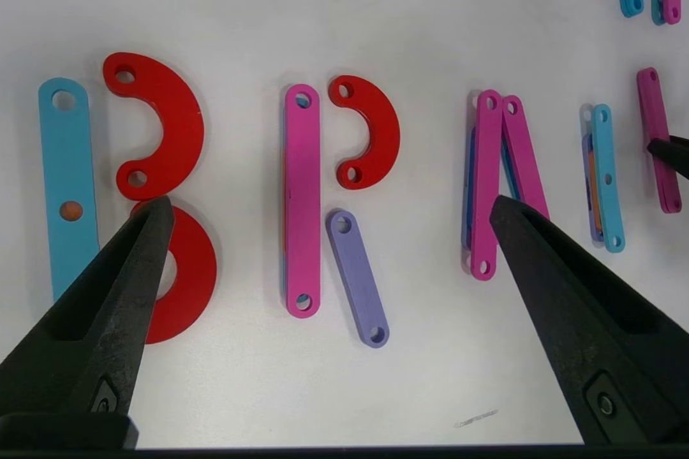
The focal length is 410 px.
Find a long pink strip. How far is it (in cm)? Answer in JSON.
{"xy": [490, 113], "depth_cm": 28.2}
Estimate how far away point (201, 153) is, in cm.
22.1
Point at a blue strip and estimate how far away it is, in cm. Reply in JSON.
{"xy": [65, 123], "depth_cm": 18.6}
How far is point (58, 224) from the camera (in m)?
0.185
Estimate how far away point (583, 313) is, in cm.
8.2
